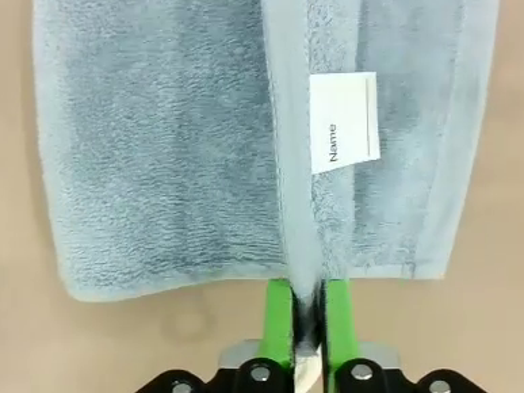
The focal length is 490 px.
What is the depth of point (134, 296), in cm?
19.0
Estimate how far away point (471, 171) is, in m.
0.211
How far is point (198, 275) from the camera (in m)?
0.194
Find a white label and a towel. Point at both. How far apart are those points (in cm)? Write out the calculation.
White label: at (343, 119), depth ≈ 17.1 cm
Towel: at (156, 84), depth ≈ 17.2 cm
Difference in the image plane ≈ 6.9 cm
Depth difference = 17.2 - 17.1 = 0.1 cm
Total distance = sqrt(difference in the image plane^2 + depth difference^2) = sqrt(6.9^2 + 0.1^2) = 6.9 cm
